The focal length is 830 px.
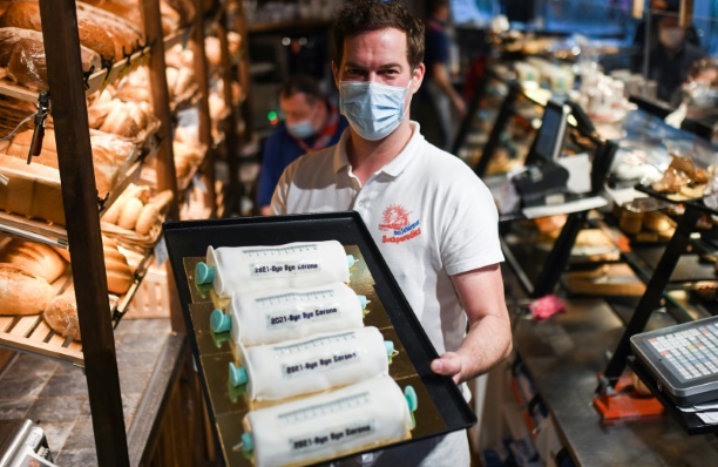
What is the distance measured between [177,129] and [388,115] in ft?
8.18

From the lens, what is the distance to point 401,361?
168cm

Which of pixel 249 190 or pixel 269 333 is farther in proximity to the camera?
pixel 249 190

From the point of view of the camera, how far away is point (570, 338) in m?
3.55

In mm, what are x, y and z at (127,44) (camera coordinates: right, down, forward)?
(-750, -613, 2734)

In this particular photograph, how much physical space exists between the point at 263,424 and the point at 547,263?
262 cm

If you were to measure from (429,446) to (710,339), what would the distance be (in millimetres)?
757

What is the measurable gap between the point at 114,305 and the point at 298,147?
2.28 meters

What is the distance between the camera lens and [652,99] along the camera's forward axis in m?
4.54

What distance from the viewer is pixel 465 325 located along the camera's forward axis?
220 centimetres

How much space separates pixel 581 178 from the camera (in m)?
3.68

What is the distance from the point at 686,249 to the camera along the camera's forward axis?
2.97 metres

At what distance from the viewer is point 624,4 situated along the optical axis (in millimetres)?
7946

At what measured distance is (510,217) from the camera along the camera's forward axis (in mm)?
3626

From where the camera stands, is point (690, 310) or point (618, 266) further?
point (618, 266)

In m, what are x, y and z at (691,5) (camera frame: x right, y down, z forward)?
(1.63, -1.12, 4.06)

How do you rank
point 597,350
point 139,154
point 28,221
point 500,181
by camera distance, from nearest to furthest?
point 28,221
point 139,154
point 597,350
point 500,181

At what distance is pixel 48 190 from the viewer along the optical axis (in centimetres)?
200

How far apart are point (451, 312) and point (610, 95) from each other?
2.70 metres

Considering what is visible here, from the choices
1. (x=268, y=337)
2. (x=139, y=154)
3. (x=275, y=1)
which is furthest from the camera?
(x=275, y=1)

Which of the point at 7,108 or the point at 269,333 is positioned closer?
the point at 269,333

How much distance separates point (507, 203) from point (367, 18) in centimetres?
198

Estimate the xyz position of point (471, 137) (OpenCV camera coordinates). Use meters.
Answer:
(0.85, -0.73, 6.34)
